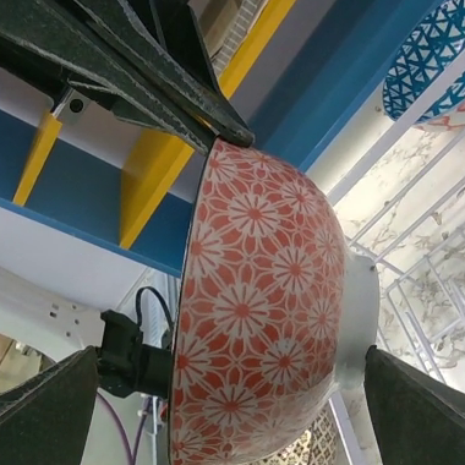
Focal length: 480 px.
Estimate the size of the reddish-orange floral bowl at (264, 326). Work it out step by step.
Physical size ~ 8.6 cm
Opposite edges: (260, 458), (295, 169)
Size in pixels = sqrt((295 - 260)**2 + (458 - 169)**2) = 291 px
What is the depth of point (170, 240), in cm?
69.4
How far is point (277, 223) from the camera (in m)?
0.126
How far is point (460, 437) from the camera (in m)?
0.086
